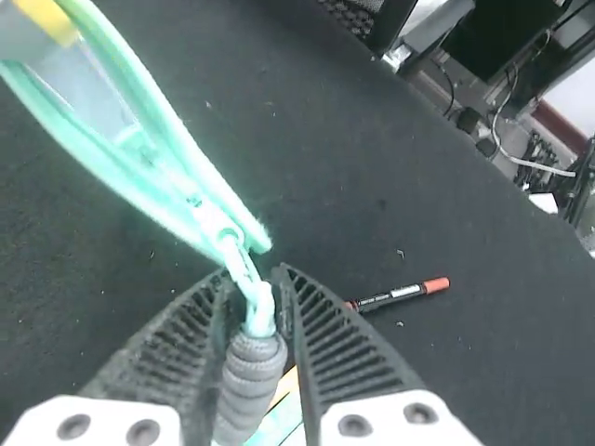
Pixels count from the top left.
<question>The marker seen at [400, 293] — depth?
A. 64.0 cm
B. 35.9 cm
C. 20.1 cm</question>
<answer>B</answer>
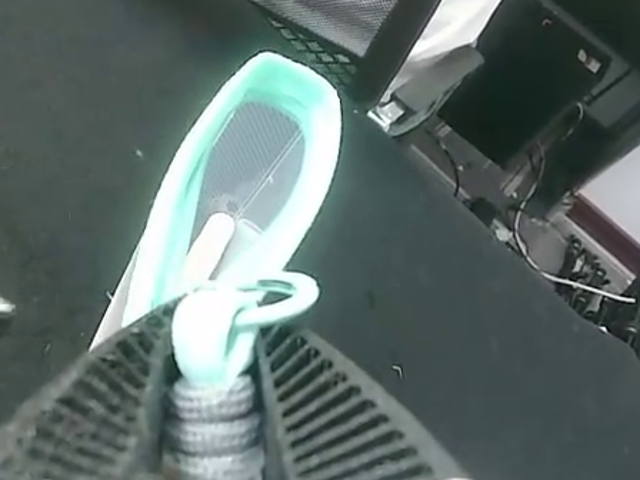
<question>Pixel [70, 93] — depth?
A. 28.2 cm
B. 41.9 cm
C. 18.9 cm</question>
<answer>B</answer>
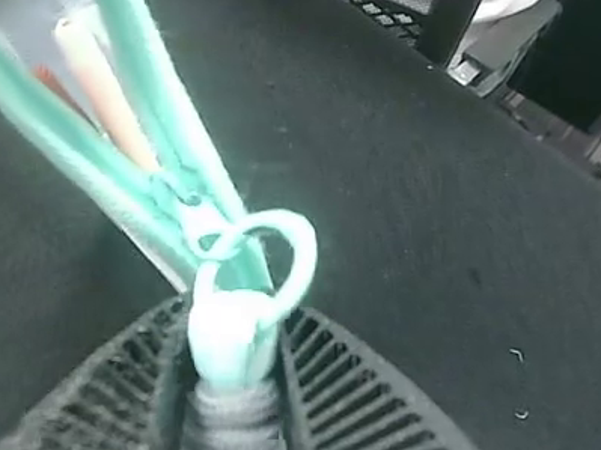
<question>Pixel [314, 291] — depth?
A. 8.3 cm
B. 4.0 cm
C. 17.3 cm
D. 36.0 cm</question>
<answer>D</answer>
